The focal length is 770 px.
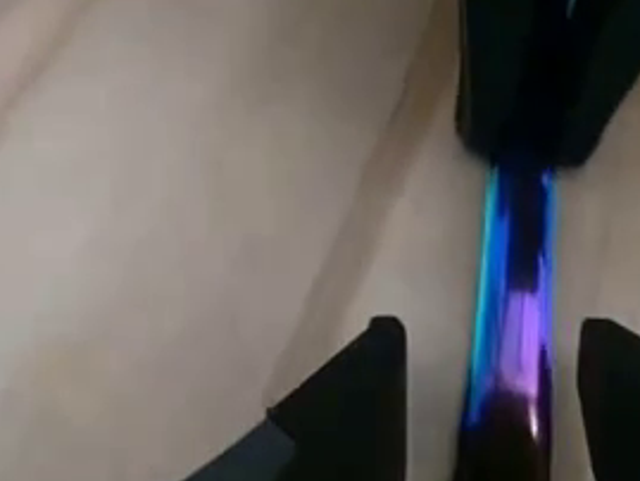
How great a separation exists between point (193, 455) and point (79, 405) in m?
0.019

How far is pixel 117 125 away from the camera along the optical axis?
0.135 meters

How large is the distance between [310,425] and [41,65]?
0.094m

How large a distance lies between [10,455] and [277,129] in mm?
64

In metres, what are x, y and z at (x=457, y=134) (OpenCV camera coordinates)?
(0.024, -0.018, 0.129)

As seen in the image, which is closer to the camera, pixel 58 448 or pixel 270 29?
pixel 58 448

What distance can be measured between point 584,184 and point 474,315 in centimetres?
3.0

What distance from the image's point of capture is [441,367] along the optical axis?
0.117 metres

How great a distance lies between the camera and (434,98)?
5.19 inches

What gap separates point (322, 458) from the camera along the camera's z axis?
6.7cm

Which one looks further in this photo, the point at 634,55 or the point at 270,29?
the point at 270,29

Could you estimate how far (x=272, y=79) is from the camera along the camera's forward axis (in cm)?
13.5

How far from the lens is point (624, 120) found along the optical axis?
128mm

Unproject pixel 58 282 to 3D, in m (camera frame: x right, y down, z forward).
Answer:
(-0.040, 0.006, 0.126)

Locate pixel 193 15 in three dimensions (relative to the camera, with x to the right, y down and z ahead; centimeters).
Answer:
(-2.2, -4.0, 14.1)

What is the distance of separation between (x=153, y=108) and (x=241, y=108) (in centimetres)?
1.5

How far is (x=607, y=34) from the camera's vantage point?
11.3 cm

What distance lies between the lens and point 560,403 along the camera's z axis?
11.4 cm

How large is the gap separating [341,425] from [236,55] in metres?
0.083

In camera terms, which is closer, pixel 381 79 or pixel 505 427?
pixel 505 427

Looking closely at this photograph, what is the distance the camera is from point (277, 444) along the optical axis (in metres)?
0.070
